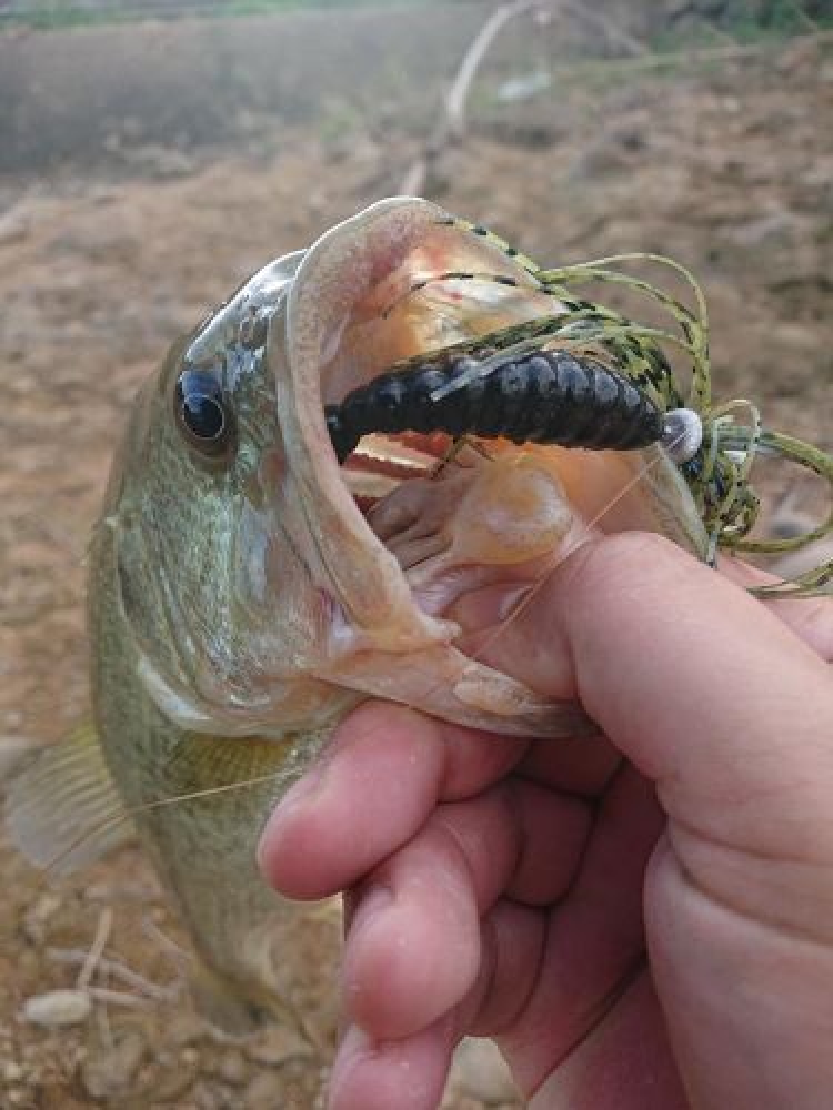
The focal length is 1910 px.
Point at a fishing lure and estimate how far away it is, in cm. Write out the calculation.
Location: (509, 405)
Opposite edges: (332, 405), (678, 409)
Apparent size = sqrt((678 - 332)^2 + (409 - 405)^2) = 346 px
Actual size ≈ 6.0 cm
Distance from the camera = focal length * actual size / apparent size = 1910 * 6.0 / 346 = 33.1 cm
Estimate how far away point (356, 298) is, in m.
0.34
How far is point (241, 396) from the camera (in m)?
0.37
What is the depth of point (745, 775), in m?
0.32
